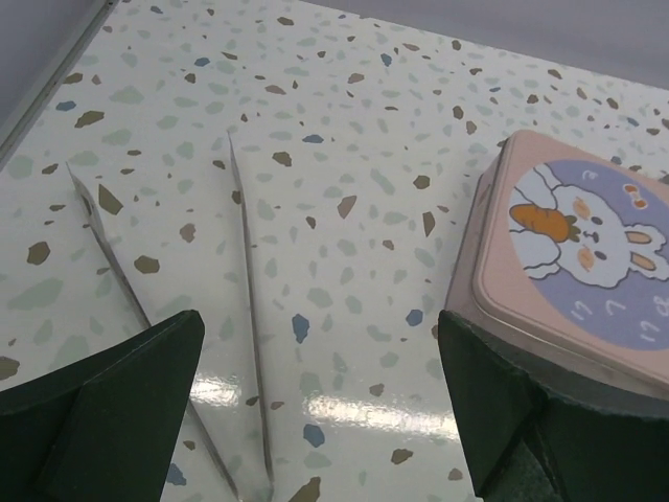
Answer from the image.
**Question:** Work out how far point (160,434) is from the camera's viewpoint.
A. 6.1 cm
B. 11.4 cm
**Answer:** B

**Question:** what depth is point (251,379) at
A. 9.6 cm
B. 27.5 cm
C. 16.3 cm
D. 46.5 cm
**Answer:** B

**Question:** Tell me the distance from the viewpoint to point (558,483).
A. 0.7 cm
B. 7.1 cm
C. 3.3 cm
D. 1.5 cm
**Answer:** B

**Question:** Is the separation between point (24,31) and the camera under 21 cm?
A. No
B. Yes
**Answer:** A

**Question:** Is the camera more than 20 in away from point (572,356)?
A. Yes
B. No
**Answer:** B

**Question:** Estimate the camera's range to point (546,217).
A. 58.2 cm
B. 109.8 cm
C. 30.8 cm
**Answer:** C

